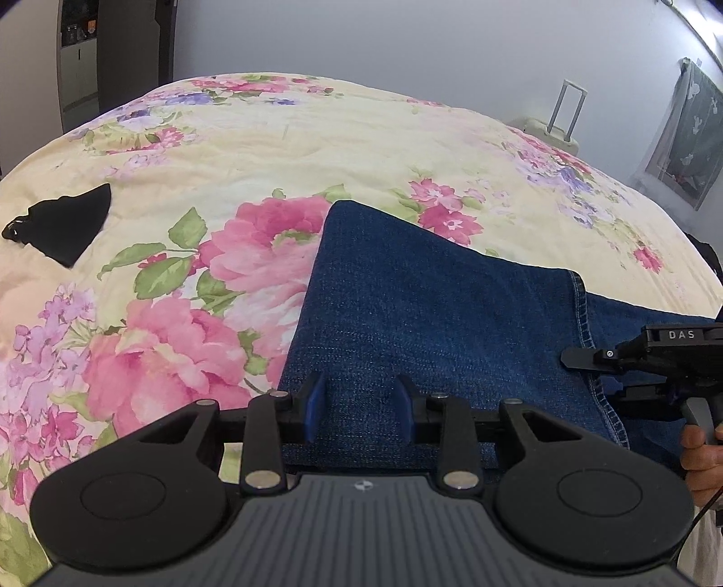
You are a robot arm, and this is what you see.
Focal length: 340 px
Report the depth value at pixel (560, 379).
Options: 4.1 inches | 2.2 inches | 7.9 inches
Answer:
7.9 inches
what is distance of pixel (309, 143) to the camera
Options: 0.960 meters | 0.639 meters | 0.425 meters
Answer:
0.425 meters
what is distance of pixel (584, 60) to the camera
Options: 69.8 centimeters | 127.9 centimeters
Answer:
127.9 centimeters
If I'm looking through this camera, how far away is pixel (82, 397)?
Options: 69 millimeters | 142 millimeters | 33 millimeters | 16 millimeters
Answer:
142 millimeters
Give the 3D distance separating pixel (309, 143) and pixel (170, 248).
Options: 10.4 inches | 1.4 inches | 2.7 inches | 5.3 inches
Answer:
10.4 inches
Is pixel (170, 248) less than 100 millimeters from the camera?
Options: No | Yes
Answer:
No
